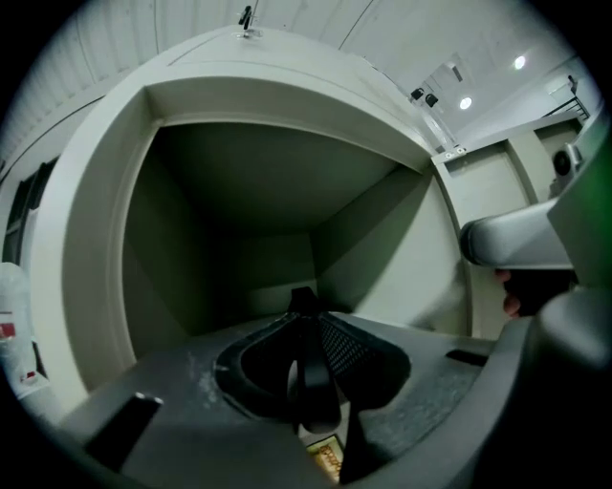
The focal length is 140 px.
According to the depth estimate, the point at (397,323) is 19.8 centimeters from the camera.
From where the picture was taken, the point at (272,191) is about 21.3 centimeters away.
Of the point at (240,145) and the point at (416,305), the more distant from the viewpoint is the point at (416,305).
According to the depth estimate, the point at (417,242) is 16.9 centimeters from the camera.
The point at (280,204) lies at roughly 26.1 centimeters from the camera.
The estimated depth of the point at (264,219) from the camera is 31.4 centimeters.
